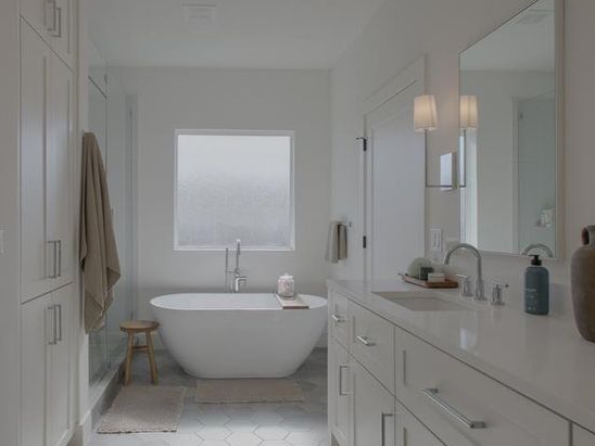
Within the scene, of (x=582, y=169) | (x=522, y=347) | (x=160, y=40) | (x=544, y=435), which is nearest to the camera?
(x=544, y=435)

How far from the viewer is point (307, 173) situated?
5129mm

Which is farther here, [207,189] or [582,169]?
[207,189]

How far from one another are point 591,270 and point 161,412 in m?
2.77

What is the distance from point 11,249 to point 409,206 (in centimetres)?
211

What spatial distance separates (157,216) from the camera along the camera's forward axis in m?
4.86

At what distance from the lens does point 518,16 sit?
1.99 meters

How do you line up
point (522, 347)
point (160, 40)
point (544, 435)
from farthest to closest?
1. point (160, 40)
2. point (522, 347)
3. point (544, 435)

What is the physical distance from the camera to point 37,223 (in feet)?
7.01

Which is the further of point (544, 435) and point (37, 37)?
point (37, 37)

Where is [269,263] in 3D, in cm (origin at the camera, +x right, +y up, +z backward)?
(-26, -36, -505)

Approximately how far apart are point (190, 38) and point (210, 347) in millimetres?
2339

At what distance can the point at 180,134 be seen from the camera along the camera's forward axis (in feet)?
16.3

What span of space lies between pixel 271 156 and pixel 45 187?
3099mm

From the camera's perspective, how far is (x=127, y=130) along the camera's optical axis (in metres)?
4.71

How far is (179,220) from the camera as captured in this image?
5.00 metres

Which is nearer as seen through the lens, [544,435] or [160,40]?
[544,435]

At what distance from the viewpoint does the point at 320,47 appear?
14.3 feet

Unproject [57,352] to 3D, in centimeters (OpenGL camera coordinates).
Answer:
(-111, -60, -245)

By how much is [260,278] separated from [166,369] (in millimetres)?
1176

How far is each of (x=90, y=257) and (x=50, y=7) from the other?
125cm

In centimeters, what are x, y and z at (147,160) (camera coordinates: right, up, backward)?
(-137, 57, -482)

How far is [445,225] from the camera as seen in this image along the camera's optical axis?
2704 millimetres
